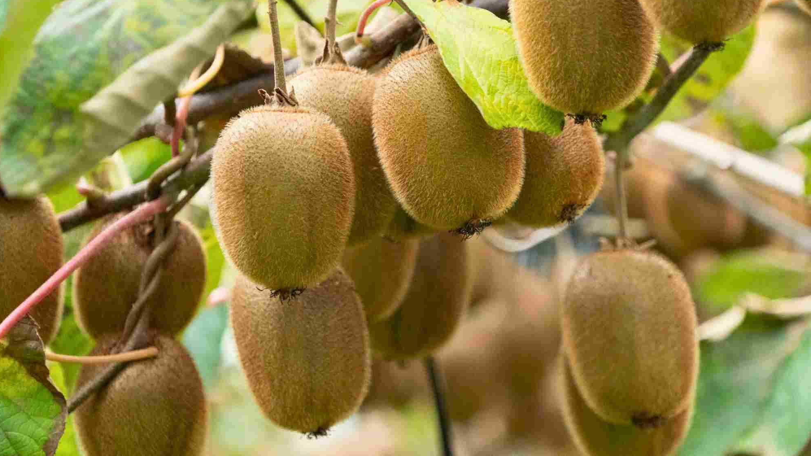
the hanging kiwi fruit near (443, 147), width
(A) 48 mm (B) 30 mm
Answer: (A) 48 mm
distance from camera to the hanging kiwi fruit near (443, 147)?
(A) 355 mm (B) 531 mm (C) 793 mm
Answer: (B) 531 mm
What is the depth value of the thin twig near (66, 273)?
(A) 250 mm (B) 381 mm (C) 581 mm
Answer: (C) 581 mm
